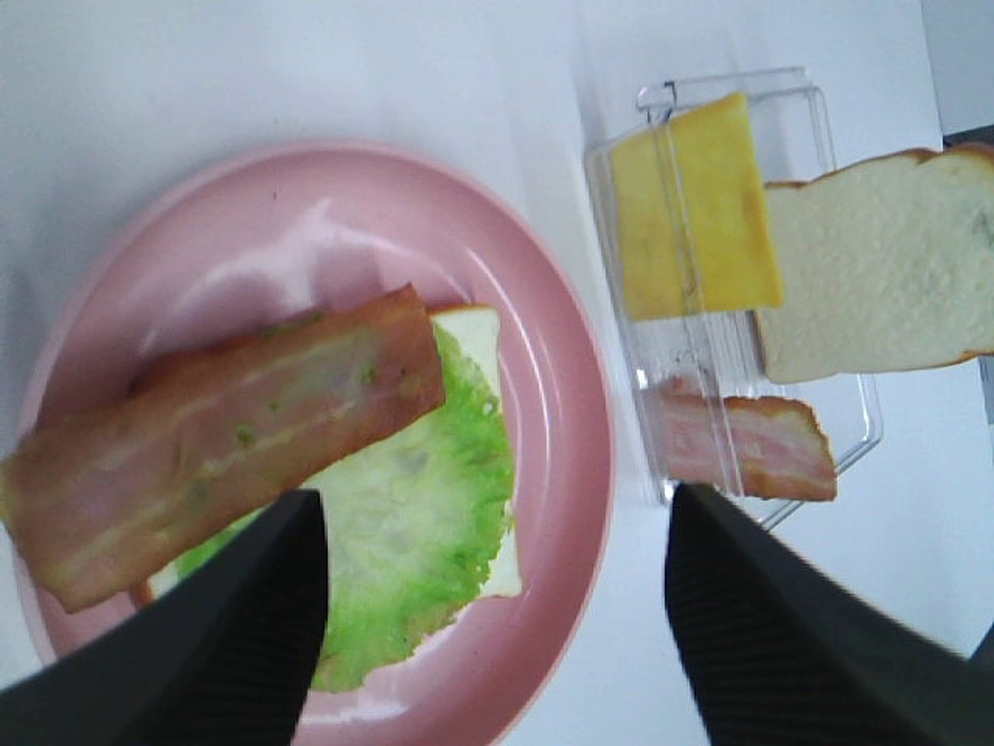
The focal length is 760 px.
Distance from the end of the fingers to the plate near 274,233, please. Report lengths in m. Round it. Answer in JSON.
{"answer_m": 0.16}
